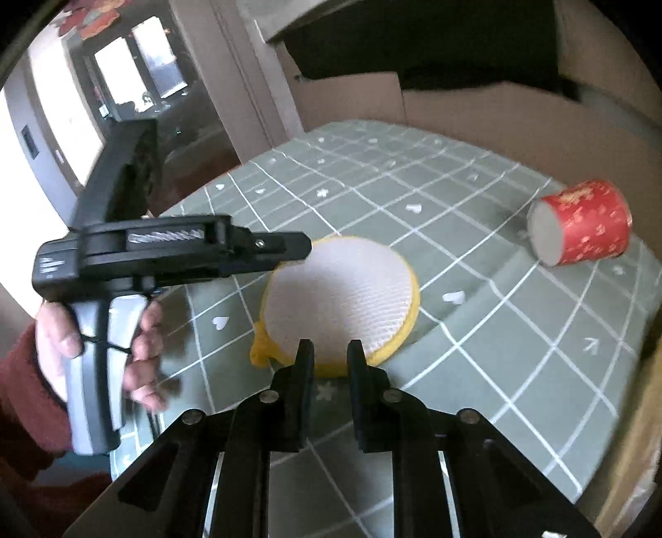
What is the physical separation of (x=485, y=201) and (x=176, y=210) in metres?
0.473

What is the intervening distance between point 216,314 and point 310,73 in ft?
2.065

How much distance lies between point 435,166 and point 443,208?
9.1 cm

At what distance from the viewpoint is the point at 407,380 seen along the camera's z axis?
129 millimetres

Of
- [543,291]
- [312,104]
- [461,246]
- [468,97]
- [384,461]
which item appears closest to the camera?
[384,461]

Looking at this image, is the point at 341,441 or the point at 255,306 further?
the point at 255,306

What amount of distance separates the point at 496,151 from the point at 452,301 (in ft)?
0.875

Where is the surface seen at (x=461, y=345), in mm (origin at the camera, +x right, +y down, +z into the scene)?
(77, 37, 132)

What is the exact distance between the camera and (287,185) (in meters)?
0.316

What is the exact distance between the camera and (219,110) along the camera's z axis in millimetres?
615

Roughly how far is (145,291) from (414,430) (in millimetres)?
124

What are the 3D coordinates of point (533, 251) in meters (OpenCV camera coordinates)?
(0.162, -0.024, 0.154)

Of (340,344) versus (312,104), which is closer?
(340,344)

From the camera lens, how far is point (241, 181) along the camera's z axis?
0.376 meters

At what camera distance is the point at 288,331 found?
0.508 feet

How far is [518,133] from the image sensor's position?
0.701 feet

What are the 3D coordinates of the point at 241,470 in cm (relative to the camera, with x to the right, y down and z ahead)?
(-2.1, 4.6, 4.7)

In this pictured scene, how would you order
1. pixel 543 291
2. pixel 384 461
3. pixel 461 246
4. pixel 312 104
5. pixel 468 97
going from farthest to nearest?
pixel 312 104, pixel 468 97, pixel 461 246, pixel 543 291, pixel 384 461

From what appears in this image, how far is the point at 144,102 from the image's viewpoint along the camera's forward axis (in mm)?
905

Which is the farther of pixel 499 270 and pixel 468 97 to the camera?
pixel 468 97

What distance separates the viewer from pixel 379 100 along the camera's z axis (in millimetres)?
396

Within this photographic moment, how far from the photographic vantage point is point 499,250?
0.541ft

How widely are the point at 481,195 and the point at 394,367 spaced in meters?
0.191
